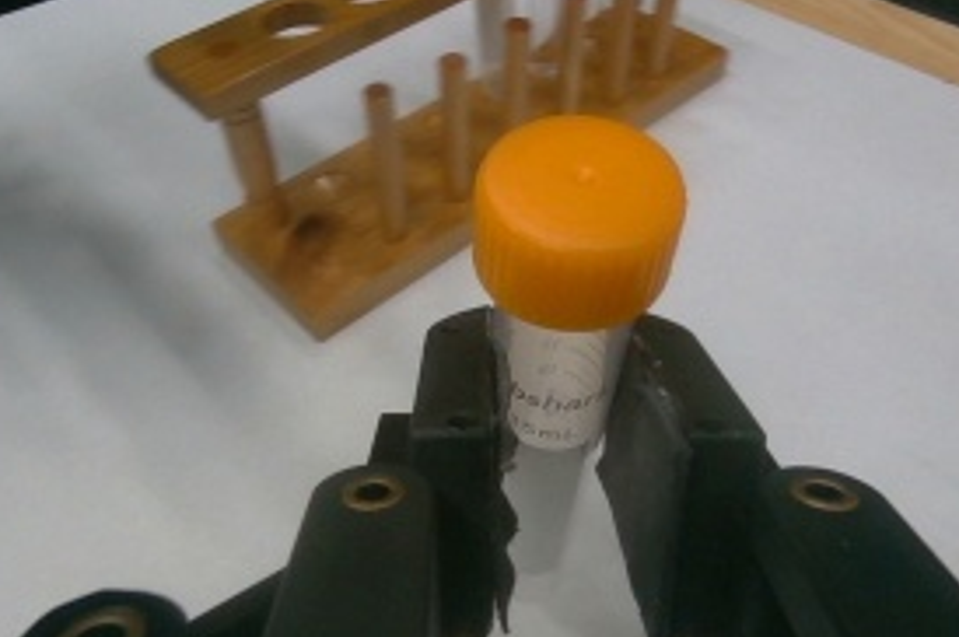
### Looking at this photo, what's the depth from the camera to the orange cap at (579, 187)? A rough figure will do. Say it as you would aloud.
six centimetres

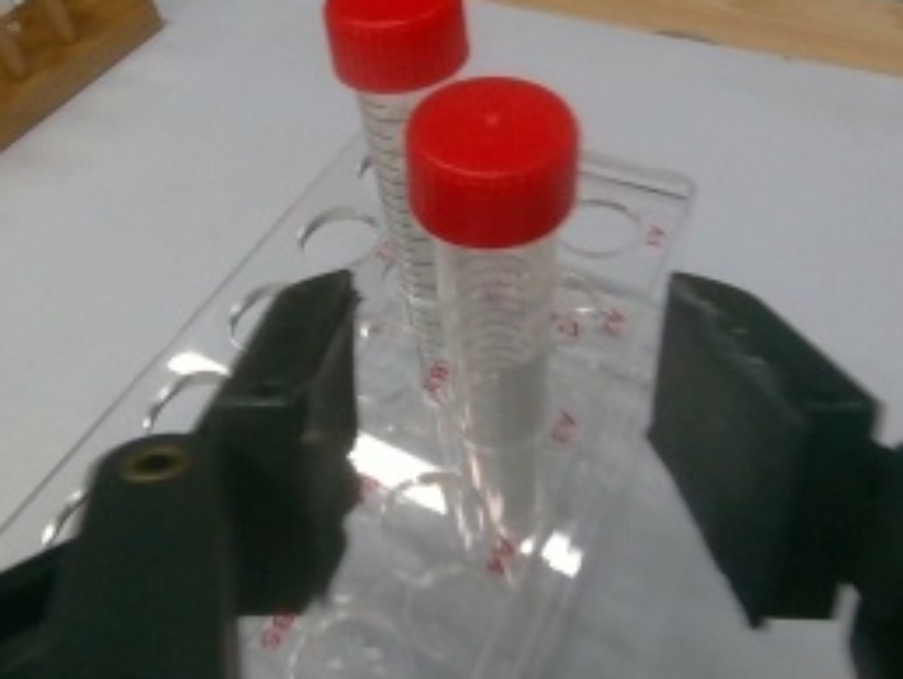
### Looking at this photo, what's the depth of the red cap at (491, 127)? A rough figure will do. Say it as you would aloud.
nine centimetres

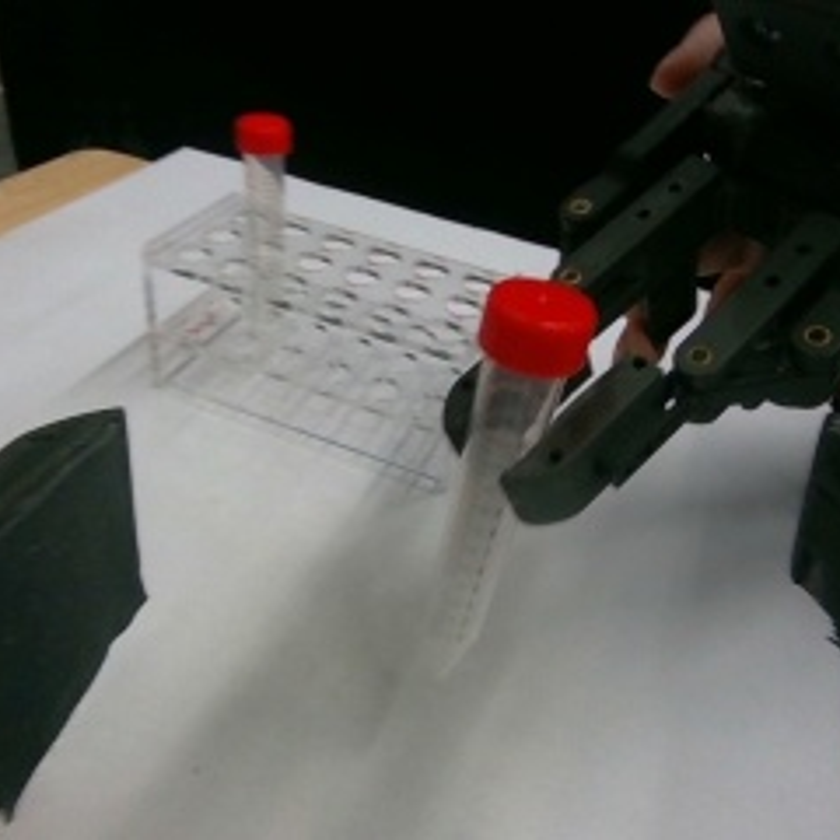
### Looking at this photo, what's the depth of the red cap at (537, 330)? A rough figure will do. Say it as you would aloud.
fourteen centimetres

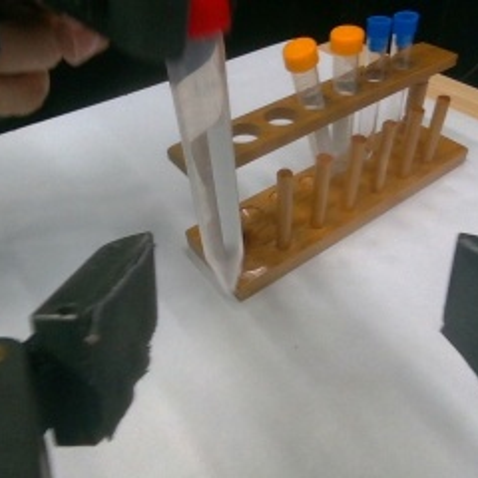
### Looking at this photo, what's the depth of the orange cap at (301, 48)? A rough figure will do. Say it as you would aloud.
twenty-five centimetres

